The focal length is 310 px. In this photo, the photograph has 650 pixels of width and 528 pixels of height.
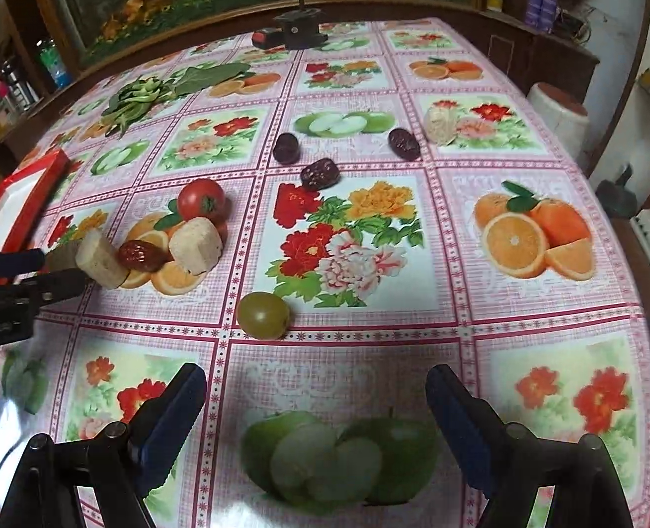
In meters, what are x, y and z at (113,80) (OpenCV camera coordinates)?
(-0.461, -0.421, 0.467)

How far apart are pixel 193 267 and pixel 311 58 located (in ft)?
1.123

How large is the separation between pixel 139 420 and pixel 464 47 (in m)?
0.506

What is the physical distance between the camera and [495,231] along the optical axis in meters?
0.161

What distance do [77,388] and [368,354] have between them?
17.9 centimetres

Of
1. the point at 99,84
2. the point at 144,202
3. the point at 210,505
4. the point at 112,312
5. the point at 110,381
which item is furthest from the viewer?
the point at 99,84

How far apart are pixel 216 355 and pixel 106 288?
0.343 ft

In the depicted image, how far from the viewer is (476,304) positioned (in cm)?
14.1

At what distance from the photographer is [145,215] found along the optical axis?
0.205m

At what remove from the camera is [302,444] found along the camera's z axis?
11.7 cm

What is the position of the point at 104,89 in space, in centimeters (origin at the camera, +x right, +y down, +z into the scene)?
(-46.6, -39.0, 45.0)

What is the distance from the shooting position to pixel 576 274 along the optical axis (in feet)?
0.441

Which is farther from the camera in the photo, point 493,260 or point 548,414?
point 493,260

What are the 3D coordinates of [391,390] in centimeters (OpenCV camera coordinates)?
(3.0, 5.6, 12.6)

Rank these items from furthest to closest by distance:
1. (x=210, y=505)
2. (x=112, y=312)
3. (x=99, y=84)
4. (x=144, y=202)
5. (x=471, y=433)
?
(x=99, y=84) > (x=144, y=202) > (x=112, y=312) > (x=210, y=505) > (x=471, y=433)

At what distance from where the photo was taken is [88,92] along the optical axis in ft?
1.575

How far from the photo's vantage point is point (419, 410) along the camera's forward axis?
0.391 feet

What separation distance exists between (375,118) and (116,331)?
25.8 centimetres

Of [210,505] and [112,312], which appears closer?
[210,505]

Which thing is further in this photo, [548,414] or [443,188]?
[443,188]

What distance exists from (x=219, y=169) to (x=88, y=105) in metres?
0.514

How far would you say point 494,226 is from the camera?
0.163 meters

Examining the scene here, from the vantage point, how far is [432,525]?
0.088 m
